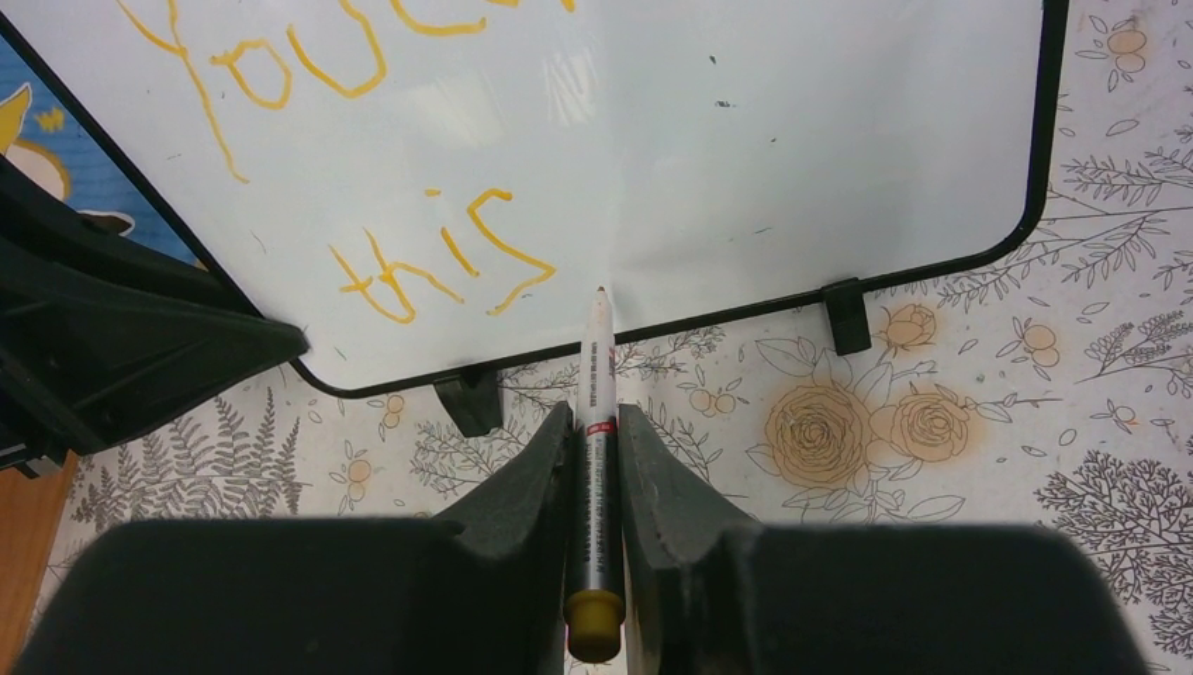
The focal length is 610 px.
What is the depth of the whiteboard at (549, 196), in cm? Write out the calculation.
Physical size ≈ 29.9 cm
Edges: (162, 196), (1024, 196)
Size in the image = 1024 − 162 = 862 px
Distance = focal length × physical size ÷ size in the image = 610 × 29.9 ÷ 862 = 21.2 cm
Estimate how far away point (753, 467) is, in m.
0.24
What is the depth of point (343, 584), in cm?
3.2
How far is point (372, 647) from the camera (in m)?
0.03
